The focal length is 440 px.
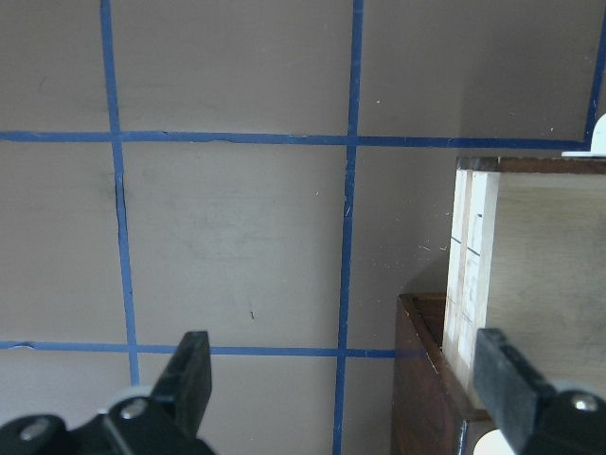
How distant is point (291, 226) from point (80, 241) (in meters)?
0.225

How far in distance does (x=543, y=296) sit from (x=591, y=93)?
229 millimetres

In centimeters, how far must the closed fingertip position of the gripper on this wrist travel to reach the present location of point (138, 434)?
8.5

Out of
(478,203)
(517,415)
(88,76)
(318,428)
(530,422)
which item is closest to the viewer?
(530,422)

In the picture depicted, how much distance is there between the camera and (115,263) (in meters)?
0.478

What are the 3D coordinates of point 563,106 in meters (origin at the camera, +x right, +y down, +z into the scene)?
(0.251, -0.119, 0.437)

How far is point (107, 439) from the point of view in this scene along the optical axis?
0.293ft

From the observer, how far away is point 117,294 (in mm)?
486

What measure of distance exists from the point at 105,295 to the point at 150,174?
0.146 metres

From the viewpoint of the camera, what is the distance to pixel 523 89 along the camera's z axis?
434mm

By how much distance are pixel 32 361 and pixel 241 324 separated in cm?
24.7

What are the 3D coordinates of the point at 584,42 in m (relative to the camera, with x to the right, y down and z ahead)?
(0.264, -0.177, 0.423)

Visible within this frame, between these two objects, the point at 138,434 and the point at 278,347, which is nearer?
the point at 138,434

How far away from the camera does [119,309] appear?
49.1cm

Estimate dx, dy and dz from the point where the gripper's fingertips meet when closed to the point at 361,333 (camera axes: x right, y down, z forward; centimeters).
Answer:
(4.5, 8.1, 33.6)

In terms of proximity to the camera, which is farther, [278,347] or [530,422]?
[278,347]

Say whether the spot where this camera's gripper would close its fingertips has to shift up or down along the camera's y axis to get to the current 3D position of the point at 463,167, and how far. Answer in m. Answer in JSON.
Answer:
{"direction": "up", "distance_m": 0.084}

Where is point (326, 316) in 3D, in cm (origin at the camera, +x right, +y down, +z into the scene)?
(1.7, 9.9, 49.1)

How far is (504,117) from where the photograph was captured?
0.440m

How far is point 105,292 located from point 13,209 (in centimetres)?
12.7

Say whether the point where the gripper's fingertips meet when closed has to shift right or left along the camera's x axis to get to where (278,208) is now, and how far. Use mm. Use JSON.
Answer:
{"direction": "left", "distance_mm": 45}

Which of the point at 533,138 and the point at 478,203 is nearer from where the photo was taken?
the point at 478,203

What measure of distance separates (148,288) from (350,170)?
25.4 centimetres

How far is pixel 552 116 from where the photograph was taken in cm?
44.0

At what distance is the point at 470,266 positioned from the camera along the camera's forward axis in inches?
12.68

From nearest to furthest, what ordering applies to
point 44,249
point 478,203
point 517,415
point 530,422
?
1. point 530,422
2. point 517,415
3. point 478,203
4. point 44,249

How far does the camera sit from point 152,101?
1.436 feet
